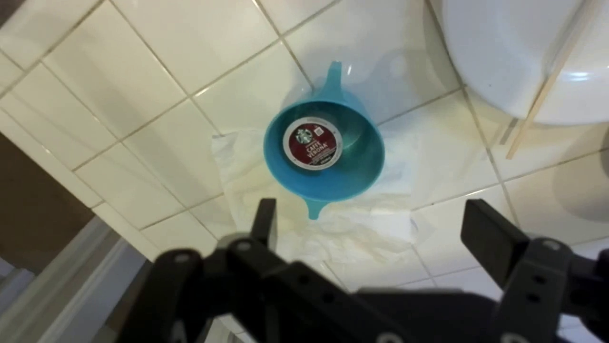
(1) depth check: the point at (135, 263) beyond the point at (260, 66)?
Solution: yes
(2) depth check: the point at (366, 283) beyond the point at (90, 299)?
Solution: no
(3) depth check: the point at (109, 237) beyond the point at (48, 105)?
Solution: yes
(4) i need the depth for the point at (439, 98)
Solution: 30.0 cm
